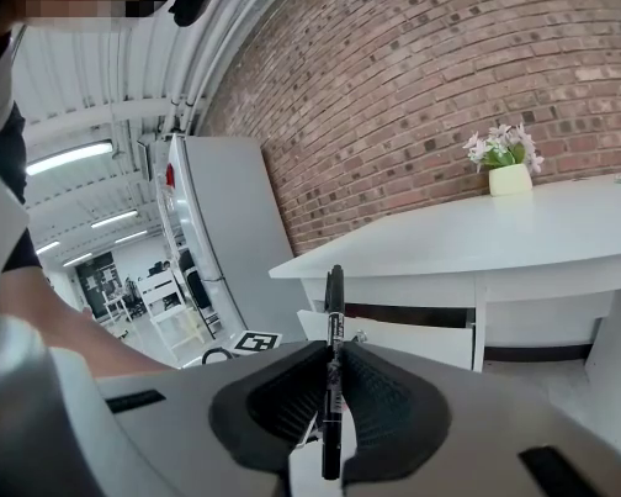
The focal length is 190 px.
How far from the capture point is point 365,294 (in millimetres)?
292

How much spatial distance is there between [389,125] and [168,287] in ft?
7.290

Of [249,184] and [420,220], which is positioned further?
[249,184]

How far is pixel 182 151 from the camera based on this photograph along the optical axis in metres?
0.903

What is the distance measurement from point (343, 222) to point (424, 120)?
63.2 centimetres

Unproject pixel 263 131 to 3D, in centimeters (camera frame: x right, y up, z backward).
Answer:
(-37.2, 86.7, -126.7)

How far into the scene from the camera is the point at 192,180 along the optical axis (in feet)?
3.086

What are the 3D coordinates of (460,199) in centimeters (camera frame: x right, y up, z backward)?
(56.0, 19.3, -56.1)

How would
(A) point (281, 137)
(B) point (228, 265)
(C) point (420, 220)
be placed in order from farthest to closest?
(A) point (281, 137) → (B) point (228, 265) → (C) point (420, 220)

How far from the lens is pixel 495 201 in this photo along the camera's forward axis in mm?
316

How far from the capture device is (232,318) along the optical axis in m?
1.071

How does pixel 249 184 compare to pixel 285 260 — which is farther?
pixel 285 260

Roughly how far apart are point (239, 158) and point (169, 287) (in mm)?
1463

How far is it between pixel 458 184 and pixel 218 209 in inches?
46.46

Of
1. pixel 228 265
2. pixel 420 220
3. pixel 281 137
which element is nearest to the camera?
pixel 420 220

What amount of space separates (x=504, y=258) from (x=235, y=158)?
4.382 feet

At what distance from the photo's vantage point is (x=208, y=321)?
76.01 inches

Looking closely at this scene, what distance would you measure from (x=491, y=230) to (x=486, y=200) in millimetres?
351

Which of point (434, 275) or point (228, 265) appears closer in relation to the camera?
point (434, 275)

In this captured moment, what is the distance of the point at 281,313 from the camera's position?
4.021ft

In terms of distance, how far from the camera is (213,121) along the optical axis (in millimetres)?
1841

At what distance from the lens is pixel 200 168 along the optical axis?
38.09 inches

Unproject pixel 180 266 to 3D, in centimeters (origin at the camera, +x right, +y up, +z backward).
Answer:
(-139.7, -19.1, -183.6)
